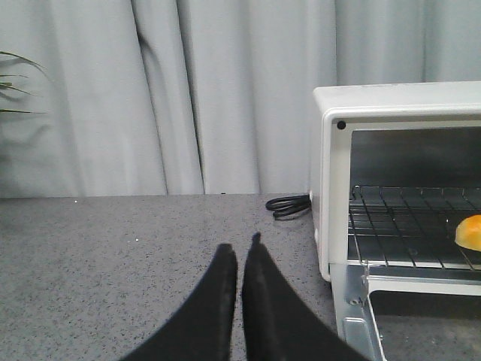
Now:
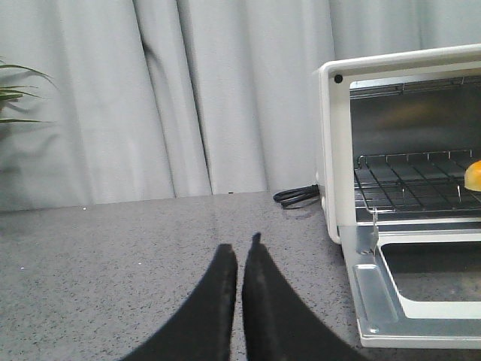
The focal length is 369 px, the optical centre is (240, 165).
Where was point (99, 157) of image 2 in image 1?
[91, 150]
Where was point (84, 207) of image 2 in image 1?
[75, 200]
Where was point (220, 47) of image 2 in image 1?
[220, 46]
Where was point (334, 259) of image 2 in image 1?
[322, 289]
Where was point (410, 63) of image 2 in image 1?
[415, 118]
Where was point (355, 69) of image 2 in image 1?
[359, 118]
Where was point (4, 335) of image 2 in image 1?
out of view
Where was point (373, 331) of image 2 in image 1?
out of view
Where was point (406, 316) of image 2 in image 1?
out of view
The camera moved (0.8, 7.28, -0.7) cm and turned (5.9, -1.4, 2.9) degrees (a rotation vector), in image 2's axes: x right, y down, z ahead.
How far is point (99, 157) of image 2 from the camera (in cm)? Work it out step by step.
In image 1: (91, 150)
Lens distortion: small
Corrected for the turn = (91, 150) rotated by (-5.9, 1.4, -2.9) degrees = (101, 195)
Shift in y = 195 - 157 = 38 px
Pixels from centre = 195 - 165 = 30 px
Depth = (focal length * move down - pixels from centre * move ahead) / shift = (369 * 7.28 - 30 * (-0.7)) / 38 = (2686.32 - (-21)) / 38 = 2707.32 / 38 = 71.2 cm
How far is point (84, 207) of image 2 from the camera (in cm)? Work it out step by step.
In image 1: (75, 200)
Lens distortion: small
Corrected for the turn = (75, 200) rotated by (-5.9, 1.4, -2.9) degrees = (86, 246)
Shift in y = 246 - 207 = 39 px
Pixels from centre = 246 - 165 = 81 px
Depth = (focal length * move down - pixels from centre * move ahead) / shift = (369 * 7.28 - 81 * (-0.7)) / 39 = (2686.32 - (-56.7)) / 39 = 2743.02 / 39 = 70.3 cm
